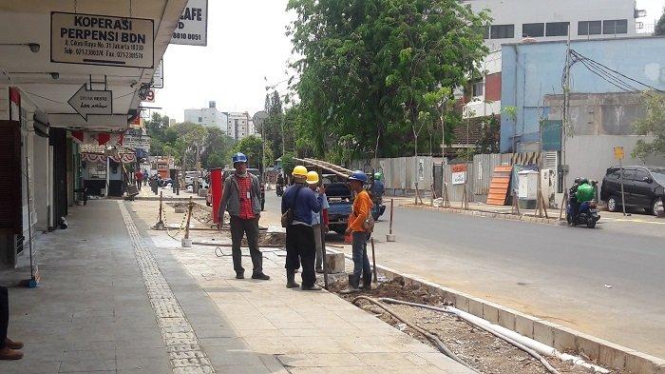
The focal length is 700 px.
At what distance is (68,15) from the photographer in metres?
8.22

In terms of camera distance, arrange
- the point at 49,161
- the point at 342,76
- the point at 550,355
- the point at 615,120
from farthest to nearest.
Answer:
the point at 342,76
the point at 615,120
the point at 49,161
the point at 550,355

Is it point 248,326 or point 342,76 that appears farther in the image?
point 342,76

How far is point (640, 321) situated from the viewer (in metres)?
8.10

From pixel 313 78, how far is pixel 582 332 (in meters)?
34.4

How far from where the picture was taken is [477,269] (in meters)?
12.3

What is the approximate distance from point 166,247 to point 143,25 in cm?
689

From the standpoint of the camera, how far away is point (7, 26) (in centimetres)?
909

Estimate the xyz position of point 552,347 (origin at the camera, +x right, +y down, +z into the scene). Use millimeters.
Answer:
(2208, 1612, 7055)

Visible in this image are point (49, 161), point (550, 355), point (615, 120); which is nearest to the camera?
point (550, 355)

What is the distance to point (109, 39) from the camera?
27.9ft

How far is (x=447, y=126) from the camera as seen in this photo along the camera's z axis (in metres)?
40.3

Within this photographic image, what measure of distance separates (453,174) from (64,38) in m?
27.4

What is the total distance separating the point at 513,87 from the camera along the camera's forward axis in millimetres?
41344

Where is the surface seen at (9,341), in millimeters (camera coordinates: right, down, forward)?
(-2675, 1273, 5812)

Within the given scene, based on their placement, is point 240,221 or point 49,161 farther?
point 49,161

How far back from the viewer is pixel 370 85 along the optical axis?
4147 cm

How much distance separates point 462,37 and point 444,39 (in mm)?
1177

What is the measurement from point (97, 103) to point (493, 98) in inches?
1483

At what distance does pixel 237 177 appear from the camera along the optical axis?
10492 mm

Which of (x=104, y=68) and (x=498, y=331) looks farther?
(x=104, y=68)

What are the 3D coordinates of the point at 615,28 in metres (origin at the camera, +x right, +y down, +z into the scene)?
(24.82, -13.93, 61.72)

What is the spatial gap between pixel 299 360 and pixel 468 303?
3.41 meters
